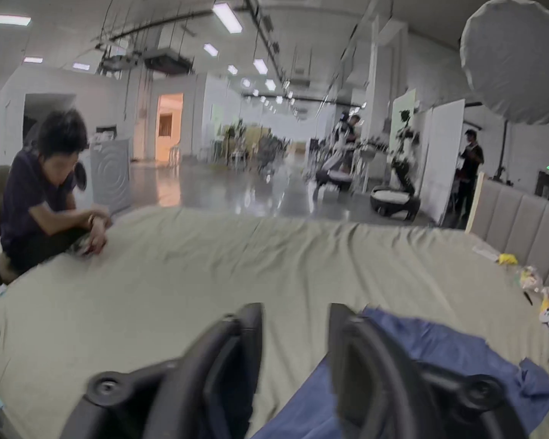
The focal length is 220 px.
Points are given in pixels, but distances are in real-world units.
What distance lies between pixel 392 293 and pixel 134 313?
26.21 inches

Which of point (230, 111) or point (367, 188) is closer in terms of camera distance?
point (367, 188)

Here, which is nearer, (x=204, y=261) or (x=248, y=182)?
(x=204, y=261)

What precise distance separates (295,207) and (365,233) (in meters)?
2.168

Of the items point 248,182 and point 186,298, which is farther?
point 248,182

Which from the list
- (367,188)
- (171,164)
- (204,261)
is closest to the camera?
(204,261)

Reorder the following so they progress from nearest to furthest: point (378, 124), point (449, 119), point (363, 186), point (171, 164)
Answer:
point (449, 119) → point (363, 186) → point (378, 124) → point (171, 164)

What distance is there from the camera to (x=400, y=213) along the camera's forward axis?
8.724ft

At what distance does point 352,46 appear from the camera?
5002 mm

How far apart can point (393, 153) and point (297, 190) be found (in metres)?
1.898

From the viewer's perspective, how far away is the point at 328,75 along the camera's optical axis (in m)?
6.219

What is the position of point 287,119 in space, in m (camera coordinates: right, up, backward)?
(0.401, 3.345, -6.772)

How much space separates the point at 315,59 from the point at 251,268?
7877mm

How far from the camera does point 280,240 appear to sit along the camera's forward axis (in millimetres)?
829

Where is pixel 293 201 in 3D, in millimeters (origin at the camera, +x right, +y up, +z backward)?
(293, 283, -3340)

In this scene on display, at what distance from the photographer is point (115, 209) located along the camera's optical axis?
83.13 inches

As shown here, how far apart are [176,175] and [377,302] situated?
503.1 cm

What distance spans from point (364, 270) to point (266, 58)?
774.2 centimetres

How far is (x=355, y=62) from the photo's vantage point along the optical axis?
5.398 m

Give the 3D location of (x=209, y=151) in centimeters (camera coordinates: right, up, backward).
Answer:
(-213.5, 216.5, -662.8)

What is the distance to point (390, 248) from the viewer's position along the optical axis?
0.799 meters

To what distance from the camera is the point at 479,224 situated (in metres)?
0.904

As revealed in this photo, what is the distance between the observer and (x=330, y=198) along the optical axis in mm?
3465
